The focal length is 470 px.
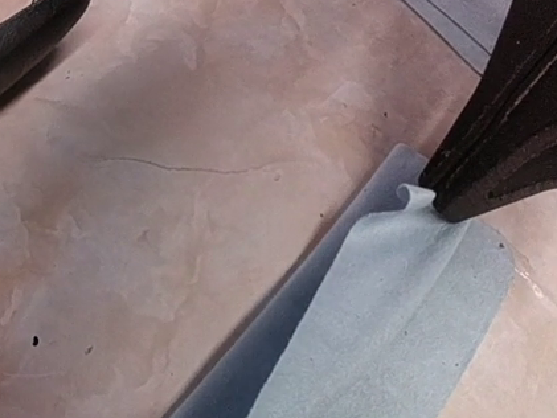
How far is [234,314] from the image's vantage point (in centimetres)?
13.5

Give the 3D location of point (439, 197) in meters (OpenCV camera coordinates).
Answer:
(0.045, -0.004, 0.126)

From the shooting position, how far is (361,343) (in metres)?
0.13

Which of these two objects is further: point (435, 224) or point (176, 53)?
point (176, 53)

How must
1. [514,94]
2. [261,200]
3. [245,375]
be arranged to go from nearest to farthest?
[514,94], [245,375], [261,200]

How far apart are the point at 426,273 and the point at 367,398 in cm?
4.2

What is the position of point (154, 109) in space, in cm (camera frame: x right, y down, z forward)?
(-4.4, -3.6, 16.0)

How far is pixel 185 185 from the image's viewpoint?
0.15 meters

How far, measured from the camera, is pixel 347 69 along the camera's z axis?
0.18 meters

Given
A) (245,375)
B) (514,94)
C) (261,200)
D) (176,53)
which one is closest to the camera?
(514,94)

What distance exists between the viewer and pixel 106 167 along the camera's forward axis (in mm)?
148

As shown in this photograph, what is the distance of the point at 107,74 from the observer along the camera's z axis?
0.537 ft

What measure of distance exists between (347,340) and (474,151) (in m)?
0.06

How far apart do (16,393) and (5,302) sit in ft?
0.10

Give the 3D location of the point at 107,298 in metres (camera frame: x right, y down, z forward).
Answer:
(-0.051, 0.026, 0.131)

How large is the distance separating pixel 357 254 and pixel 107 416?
85mm

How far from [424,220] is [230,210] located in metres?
0.06

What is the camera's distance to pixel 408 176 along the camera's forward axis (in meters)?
0.16

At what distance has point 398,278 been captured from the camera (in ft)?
0.44

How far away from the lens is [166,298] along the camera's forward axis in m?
0.13

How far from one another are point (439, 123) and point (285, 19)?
0.08 metres

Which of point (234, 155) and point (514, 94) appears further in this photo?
point (234, 155)
